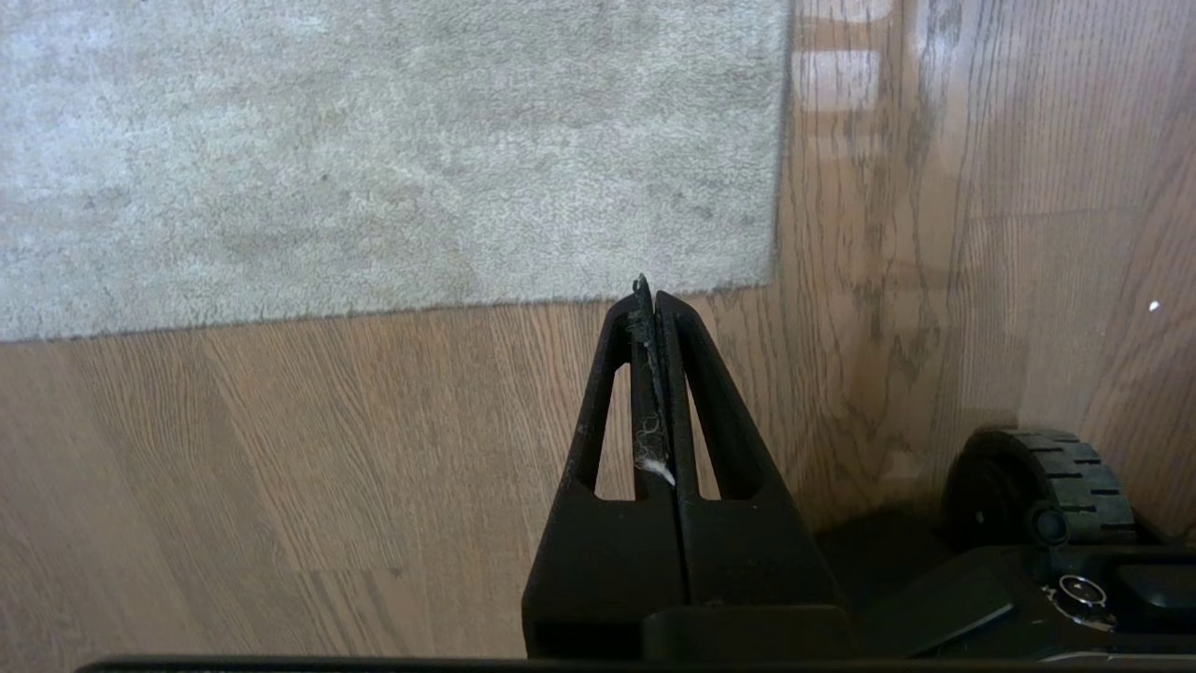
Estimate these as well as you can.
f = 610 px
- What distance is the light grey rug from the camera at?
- Close to 45.6 centimetres.
